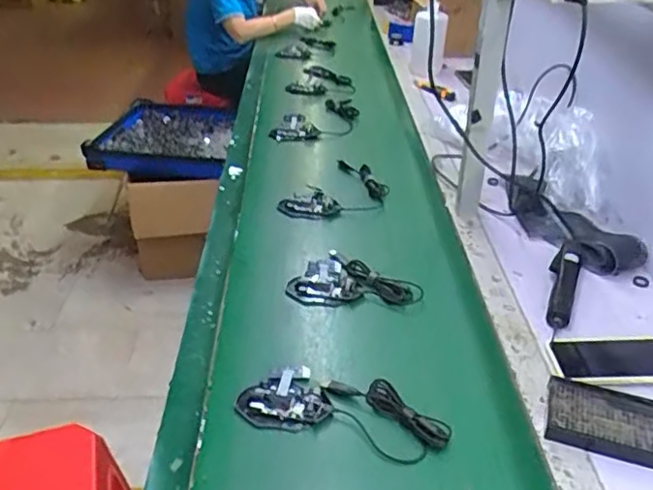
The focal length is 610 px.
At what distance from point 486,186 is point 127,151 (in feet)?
4.01

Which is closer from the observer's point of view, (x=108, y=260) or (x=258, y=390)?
(x=258, y=390)

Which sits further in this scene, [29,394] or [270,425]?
[29,394]

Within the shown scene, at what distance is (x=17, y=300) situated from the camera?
1975mm

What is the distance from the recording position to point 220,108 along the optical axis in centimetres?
207.4

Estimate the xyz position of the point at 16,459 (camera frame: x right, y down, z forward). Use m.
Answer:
(-0.517, 0.359, 1.015)

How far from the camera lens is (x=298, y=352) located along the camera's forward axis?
0.83 meters

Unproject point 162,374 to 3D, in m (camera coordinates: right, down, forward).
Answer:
(-0.456, 0.359, 1.684)

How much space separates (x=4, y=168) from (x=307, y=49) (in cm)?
156.8

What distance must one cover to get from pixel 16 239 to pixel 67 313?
0.47 metres

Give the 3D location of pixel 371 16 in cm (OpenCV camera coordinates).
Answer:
(15.4, -77.9, 207.1)

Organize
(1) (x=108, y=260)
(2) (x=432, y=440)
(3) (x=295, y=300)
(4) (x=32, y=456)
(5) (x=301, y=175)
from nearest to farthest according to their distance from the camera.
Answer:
(2) (x=432, y=440) → (3) (x=295, y=300) → (4) (x=32, y=456) → (5) (x=301, y=175) → (1) (x=108, y=260)

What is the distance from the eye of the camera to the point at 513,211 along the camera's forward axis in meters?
1.10

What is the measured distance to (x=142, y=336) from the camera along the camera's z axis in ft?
5.94

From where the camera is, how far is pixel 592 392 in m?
0.75

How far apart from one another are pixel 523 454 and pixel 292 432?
267 mm

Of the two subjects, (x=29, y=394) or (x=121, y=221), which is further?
(x=121, y=221)

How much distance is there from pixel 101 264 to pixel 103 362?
1.540 feet

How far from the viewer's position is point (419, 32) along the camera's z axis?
1640mm

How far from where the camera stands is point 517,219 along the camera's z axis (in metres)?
1.09

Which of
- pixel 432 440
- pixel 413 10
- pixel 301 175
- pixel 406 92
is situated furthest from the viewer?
pixel 413 10

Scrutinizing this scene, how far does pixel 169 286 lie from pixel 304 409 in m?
1.34

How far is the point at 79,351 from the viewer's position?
180.6 centimetres
